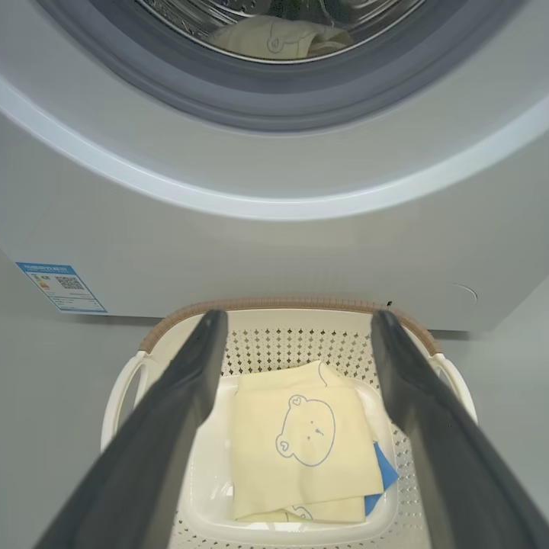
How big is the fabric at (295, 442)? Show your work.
Physical size ≈ 15.7 cm
Edges: (231, 445), (372, 440)
Size in the image = sqrt((372 - 231)^2 + (445 - 440)^2) = 141 px
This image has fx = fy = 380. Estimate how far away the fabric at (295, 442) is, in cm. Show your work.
Depth = focal length * physical size / size in the image = 380 * 15.7 / 141 = 42.3 cm
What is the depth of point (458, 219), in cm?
31.6
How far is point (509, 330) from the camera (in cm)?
51.6
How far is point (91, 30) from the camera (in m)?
0.23
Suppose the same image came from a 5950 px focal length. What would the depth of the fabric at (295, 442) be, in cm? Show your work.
Depth = focal length * physical size / size in the image = 5950 * 15.7 / 141 = 662.5 cm
